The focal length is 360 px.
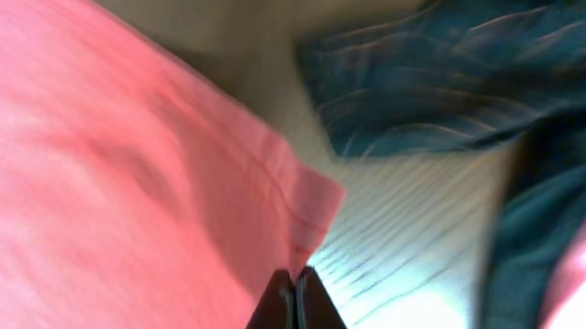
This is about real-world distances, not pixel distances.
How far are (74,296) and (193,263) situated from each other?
8.0 centimetres

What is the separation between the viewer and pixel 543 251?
0.194m

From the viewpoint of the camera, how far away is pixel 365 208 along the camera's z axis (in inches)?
8.11

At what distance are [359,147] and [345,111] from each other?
21 mm

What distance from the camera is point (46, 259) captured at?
0.218 m

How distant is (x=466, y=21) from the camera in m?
0.182

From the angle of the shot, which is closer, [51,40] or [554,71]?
[554,71]

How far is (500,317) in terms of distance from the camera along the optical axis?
205 millimetres

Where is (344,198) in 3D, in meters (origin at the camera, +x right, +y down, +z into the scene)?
(0.030, 0.020, 0.206)

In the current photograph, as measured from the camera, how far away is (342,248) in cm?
21.0

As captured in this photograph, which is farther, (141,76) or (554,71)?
(141,76)

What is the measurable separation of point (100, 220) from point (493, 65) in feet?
0.776

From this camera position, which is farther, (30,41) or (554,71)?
(30,41)

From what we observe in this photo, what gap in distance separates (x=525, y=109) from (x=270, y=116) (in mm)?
134

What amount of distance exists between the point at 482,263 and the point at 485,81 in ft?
0.344

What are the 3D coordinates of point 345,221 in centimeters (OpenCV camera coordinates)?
(3.1, 3.4, 20.8)

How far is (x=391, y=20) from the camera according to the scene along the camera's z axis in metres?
0.191

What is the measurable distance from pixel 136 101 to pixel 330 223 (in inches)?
5.20

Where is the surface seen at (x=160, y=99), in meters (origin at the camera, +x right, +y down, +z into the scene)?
(-0.076, -0.037, 0.202)

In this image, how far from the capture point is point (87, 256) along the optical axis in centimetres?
21.6

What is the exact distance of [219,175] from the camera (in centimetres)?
20.7
